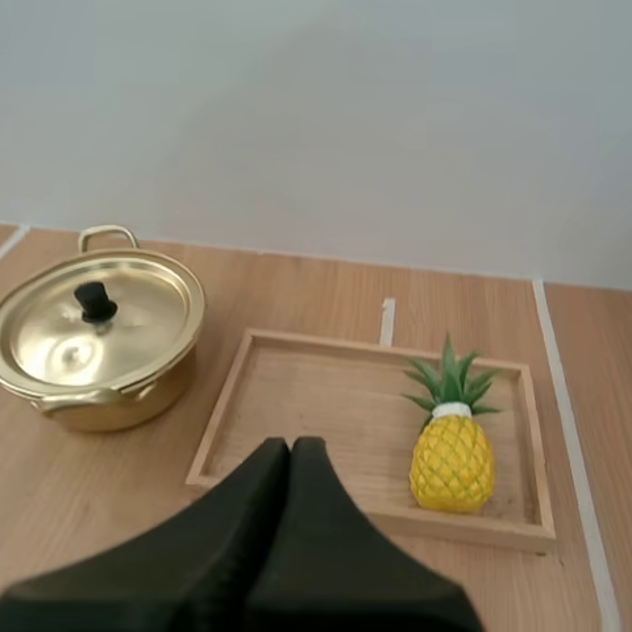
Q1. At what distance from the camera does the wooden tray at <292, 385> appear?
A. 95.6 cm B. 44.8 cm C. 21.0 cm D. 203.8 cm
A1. B. 44.8 cm

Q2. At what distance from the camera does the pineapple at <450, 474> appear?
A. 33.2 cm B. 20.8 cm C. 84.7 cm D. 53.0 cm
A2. A. 33.2 cm

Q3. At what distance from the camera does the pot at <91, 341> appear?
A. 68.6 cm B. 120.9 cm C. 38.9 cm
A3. C. 38.9 cm

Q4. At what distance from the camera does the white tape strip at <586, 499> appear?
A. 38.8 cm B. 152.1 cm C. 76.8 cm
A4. A. 38.8 cm

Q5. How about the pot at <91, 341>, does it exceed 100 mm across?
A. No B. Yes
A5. B. Yes

